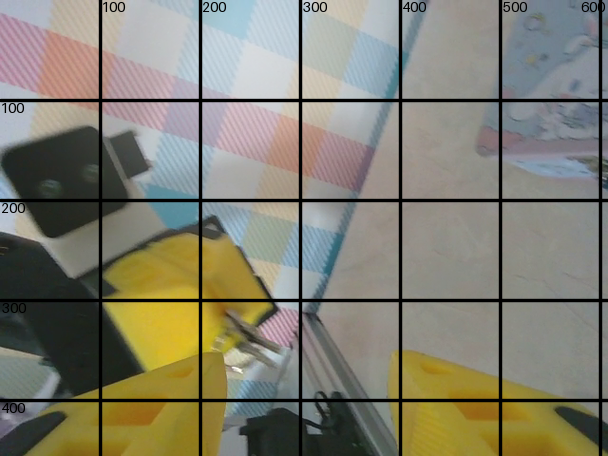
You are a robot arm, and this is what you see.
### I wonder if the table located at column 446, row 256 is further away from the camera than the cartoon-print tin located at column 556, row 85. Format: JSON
{"estimate": true}

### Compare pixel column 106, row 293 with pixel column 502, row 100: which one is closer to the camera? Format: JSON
{"estimate": "pixel column 106, row 293"}

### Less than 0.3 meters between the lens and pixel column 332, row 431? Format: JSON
{"estimate": false}

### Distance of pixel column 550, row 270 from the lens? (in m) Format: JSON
{"estimate_m": 0.30}

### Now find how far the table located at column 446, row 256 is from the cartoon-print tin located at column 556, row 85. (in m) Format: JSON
{"estimate_m": 0.21}

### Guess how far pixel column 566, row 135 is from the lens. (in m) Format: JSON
{"estimate_m": 0.24}

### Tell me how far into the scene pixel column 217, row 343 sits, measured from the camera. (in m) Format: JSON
{"estimate_m": 0.12}

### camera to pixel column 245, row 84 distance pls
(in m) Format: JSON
{"estimate_m": 0.61}

